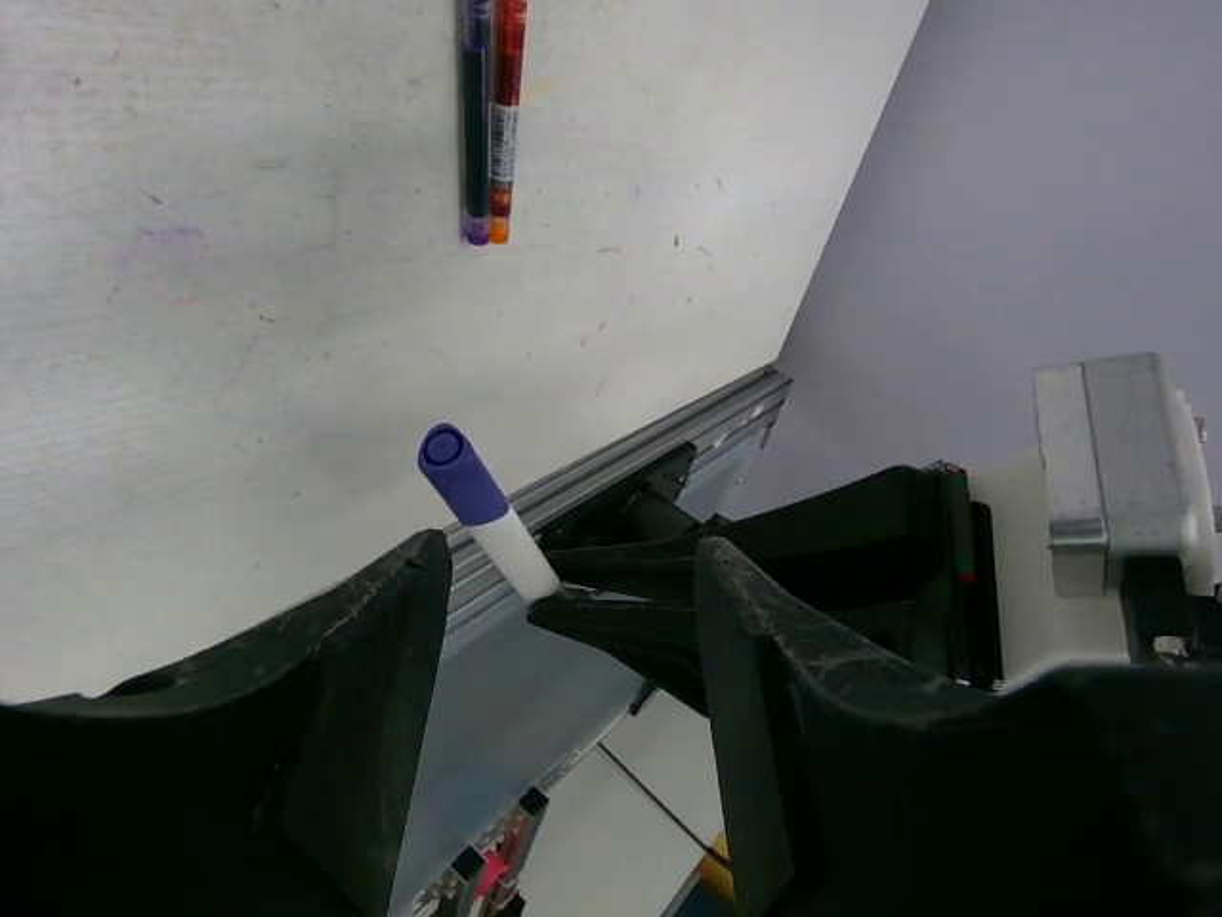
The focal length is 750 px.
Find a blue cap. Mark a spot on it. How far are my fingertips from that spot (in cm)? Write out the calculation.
Where the fingertips would meet: pixel (569, 550), depth ≈ 14.9 cm
Blue cap: pixel (451, 467), depth ≈ 16.3 cm
Forward = object depth - fingertip depth = 16.3 - 14.9 = 1.4 cm
Right of the fingertips ≈ -2.6 cm
Down from the fingertips ≈ -1.6 cm
Distance = √(forward² + right² + down²) = √(1.4² + (-2.6)² + (-1.6)²) = 3.4 cm
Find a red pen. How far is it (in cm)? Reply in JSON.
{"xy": [506, 39], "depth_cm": 26.8}
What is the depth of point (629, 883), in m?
2.343
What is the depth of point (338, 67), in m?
0.233
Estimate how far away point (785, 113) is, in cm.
48.3
